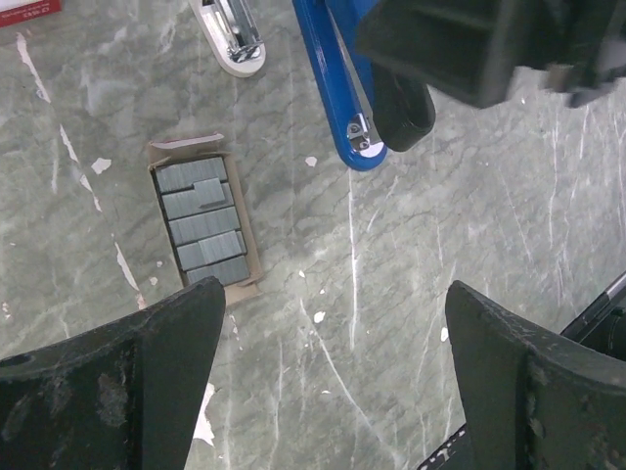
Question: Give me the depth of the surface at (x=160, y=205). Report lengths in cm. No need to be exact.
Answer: 21 cm

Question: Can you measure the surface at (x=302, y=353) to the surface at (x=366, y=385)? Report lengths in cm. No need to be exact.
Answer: 5 cm

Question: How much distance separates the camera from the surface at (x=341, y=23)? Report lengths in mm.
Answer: 246 mm

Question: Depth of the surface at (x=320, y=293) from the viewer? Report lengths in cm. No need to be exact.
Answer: 26 cm

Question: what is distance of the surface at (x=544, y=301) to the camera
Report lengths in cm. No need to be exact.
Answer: 36 cm

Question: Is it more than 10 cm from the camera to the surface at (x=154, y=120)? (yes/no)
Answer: yes

